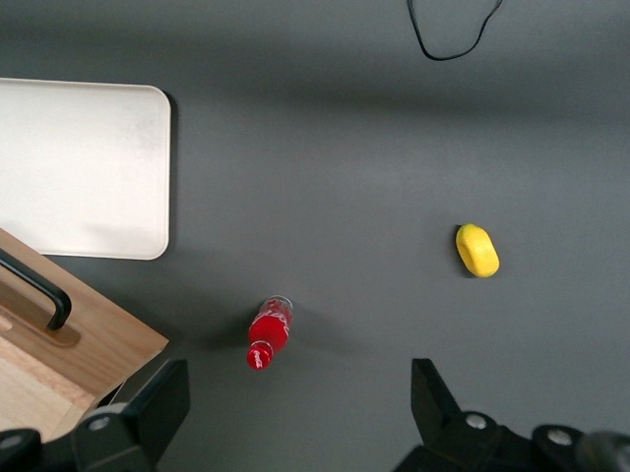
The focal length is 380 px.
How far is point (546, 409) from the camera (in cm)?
63.8
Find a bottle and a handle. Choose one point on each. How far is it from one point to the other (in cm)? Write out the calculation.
Bottle: pixel (270, 326), depth ~ 49.0 cm
Handle: pixel (62, 302), depth ~ 33.8 cm
Gap across the image ~ 17.7 cm
Depth gap = 49.0 - 33.8 = 15.2 cm
Distance = sqrt(gap across the image**2 + depth gap**2) = sqrt(17.7**2 + 15.2**2) = 23.3 cm
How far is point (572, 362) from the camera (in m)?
0.630
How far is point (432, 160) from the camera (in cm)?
59.6
